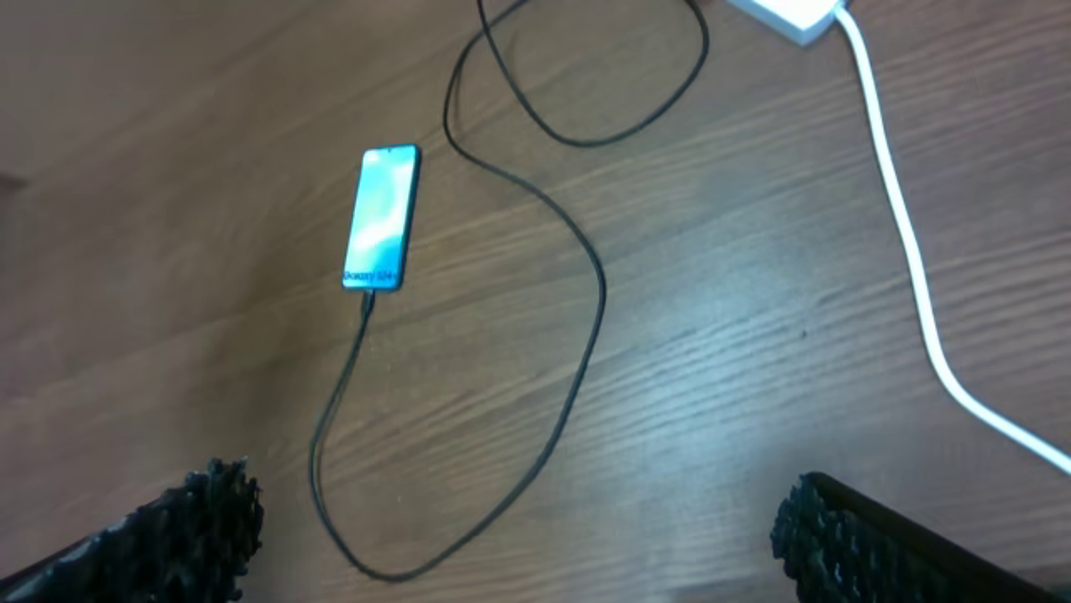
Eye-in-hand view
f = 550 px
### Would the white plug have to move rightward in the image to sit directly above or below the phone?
no

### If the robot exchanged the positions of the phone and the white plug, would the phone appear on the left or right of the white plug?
right

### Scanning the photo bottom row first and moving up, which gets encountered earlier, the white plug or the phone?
the phone

